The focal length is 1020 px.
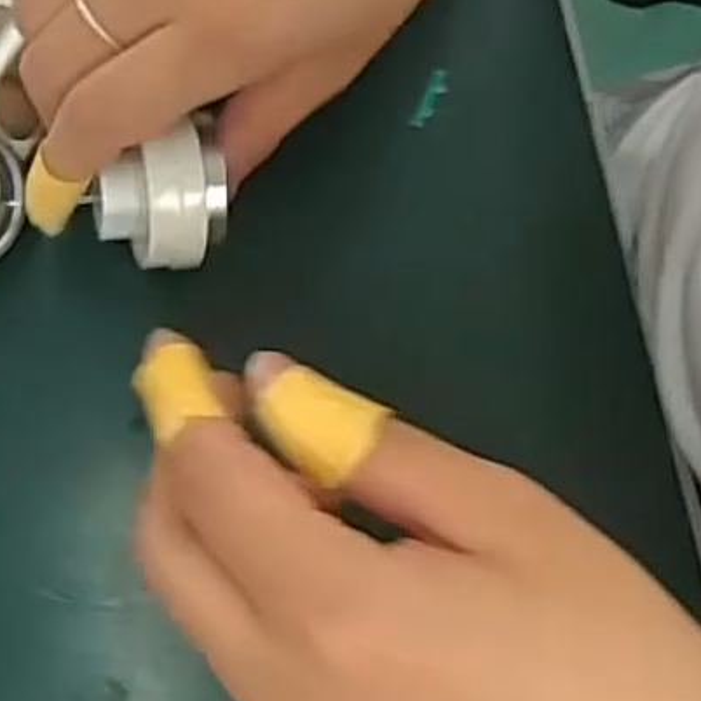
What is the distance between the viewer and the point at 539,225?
1.271 ft

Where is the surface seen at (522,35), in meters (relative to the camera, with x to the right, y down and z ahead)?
(0.059, -0.112, 0.372)

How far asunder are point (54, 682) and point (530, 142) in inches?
9.78

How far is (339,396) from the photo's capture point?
205mm

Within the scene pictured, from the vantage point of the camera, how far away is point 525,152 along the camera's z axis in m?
0.384

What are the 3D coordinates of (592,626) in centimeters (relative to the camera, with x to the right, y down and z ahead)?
(3.9, 4.5, 18.1)

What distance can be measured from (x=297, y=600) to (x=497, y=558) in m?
0.035

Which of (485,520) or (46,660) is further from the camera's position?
(46,660)

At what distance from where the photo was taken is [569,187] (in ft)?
1.265

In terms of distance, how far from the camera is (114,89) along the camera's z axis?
22.3cm

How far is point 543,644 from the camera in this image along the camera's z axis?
17.4cm

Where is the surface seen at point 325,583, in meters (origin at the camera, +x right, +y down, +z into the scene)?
(-0.005, 0.039, 0.175)

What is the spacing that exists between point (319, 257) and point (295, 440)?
190mm

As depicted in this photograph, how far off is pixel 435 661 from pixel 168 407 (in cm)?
6.9

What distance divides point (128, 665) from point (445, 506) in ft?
0.349

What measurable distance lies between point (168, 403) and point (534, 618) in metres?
0.077

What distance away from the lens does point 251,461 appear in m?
0.191

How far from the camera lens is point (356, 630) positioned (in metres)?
0.170

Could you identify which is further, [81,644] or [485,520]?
[81,644]

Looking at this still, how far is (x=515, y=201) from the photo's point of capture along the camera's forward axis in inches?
15.24
